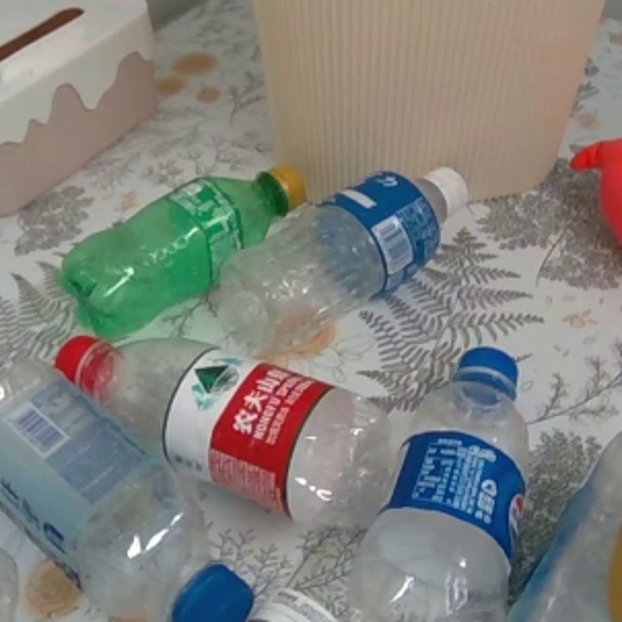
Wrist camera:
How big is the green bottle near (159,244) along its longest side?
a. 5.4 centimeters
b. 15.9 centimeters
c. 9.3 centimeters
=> b
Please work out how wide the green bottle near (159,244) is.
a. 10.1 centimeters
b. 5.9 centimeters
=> b
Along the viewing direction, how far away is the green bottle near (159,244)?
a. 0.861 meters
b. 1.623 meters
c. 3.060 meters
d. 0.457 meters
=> d
